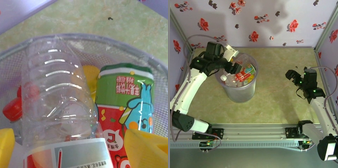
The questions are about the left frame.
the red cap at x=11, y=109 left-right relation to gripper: left
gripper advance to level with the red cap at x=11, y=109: 6.1 centimeters
